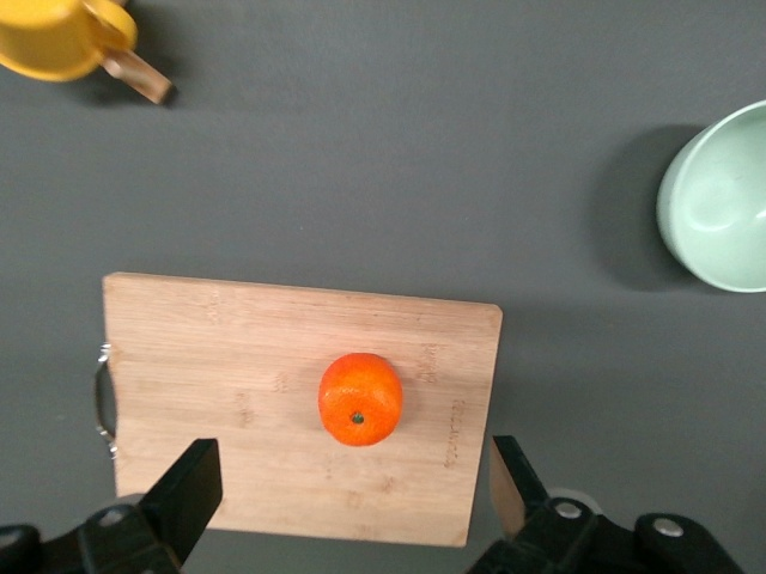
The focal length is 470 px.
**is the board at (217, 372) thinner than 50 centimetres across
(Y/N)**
Y.

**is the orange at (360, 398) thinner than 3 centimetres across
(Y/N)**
N.

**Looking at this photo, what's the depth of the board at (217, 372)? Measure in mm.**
401 millimetres.

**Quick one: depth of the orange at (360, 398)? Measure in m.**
0.349 metres.

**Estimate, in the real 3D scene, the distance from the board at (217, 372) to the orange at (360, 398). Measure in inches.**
5.4 inches.

